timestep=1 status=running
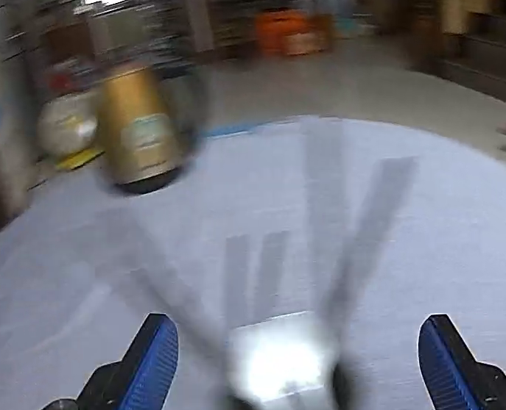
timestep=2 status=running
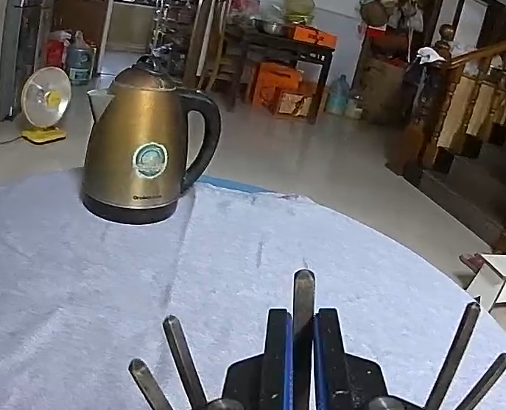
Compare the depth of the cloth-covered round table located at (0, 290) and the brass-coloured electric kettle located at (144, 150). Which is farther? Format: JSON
{"value": "brass-coloured electric kettle"}
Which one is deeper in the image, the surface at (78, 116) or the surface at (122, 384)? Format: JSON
{"value": "surface at (78, 116)"}
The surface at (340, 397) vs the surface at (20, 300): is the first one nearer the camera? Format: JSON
{"value": true}
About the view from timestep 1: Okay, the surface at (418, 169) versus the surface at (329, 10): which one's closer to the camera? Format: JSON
{"value": "surface at (418, 169)"}
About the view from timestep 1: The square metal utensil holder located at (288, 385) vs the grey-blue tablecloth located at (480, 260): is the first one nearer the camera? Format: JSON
{"value": true}
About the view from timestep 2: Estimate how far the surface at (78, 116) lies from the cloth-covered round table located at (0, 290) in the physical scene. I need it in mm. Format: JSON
{"value_mm": 2733}
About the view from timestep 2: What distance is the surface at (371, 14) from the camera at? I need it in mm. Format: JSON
{"value_mm": 4566}
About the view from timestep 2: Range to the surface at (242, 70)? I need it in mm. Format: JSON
{"value_mm": 4149}
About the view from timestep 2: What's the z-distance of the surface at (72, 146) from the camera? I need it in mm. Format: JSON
{"value_mm": 2431}
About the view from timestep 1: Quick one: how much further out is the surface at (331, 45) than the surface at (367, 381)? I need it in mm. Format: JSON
{"value_mm": 3946}
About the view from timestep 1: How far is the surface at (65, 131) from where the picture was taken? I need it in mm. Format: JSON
{"value_mm": 2483}
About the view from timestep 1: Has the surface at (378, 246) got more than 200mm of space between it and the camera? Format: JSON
{"value": true}
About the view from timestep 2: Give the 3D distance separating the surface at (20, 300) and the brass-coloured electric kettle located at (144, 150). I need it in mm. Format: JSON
{"value_mm": 265}
